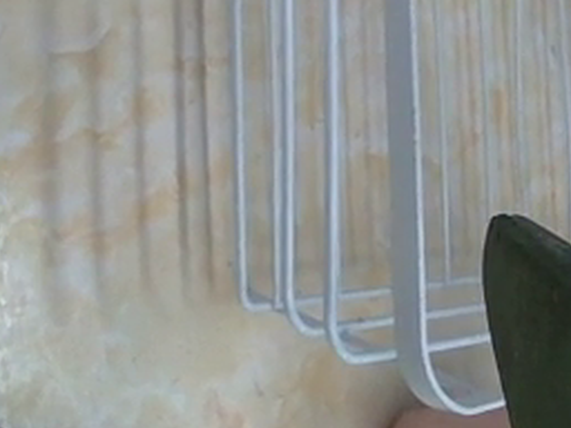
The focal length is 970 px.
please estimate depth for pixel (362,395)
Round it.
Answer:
Its depth is about 16 in.
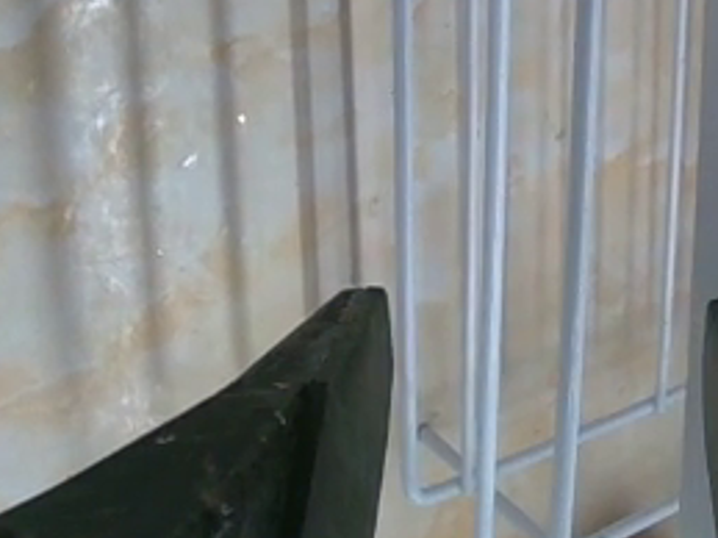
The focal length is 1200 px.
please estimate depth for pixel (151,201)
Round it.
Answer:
Its depth is about 9 in.
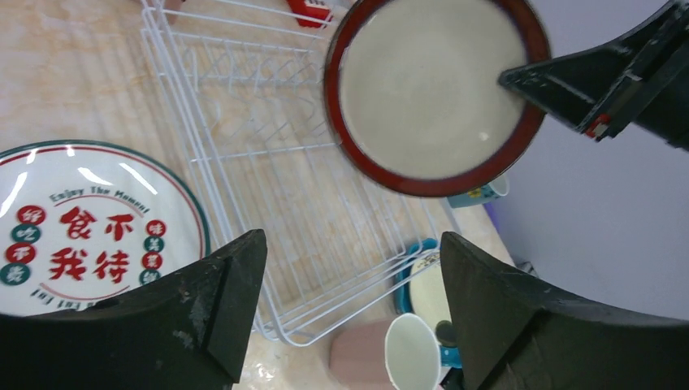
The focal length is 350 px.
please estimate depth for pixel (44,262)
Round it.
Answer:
Its depth is about 11 in.
